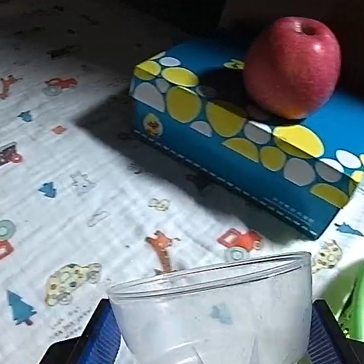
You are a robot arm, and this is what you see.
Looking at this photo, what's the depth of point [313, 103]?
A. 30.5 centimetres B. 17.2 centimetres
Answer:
A. 30.5 centimetres
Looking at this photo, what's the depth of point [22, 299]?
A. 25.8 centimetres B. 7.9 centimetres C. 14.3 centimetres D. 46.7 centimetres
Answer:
A. 25.8 centimetres
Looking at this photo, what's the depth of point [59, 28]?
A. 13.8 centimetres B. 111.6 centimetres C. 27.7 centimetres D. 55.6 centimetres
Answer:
D. 55.6 centimetres
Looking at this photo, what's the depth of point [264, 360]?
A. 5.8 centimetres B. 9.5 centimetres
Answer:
B. 9.5 centimetres
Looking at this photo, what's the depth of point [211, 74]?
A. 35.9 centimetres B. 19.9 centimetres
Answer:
A. 35.9 centimetres
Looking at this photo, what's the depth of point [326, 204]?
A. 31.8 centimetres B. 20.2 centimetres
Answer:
A. 31.8 centimetres
